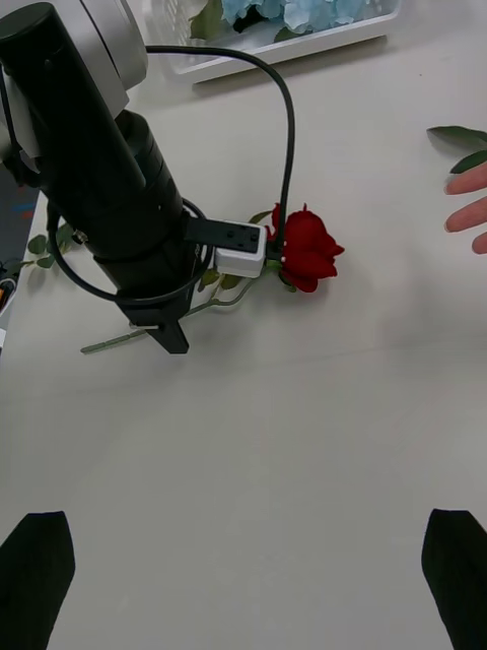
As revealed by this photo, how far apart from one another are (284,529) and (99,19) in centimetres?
37.8

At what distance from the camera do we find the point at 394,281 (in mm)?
410

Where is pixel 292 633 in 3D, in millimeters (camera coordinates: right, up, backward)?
(42, -235, -302)

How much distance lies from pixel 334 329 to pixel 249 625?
0.265m

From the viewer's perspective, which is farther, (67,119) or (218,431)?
(218,431)

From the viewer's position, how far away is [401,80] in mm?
538

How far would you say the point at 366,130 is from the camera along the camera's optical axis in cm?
51.3

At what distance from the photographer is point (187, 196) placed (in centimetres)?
54.1

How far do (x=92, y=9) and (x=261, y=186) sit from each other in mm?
320

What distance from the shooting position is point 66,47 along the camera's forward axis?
0.624ft

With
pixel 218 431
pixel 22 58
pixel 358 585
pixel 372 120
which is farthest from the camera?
pixel 372 120

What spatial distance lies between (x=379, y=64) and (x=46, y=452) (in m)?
0.667

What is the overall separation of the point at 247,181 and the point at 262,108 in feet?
0.475

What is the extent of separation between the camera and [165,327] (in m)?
0.355

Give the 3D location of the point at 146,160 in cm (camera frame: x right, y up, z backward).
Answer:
(-6.1, 11.0, -26.3)

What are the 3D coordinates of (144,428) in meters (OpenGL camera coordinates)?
(-0.096, -0.104, -0.407)

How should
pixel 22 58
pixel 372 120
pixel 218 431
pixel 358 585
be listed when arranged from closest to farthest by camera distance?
pixel 22 58, pixel 358 585, pixel 218 431, pixel 372 120

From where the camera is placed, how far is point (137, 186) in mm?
258

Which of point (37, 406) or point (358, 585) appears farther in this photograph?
point (37, 406)

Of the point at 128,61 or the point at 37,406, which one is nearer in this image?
the point at 128,61

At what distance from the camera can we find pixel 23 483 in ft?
1.355

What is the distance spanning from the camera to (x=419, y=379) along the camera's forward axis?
0.361m

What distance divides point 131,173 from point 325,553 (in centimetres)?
31.9
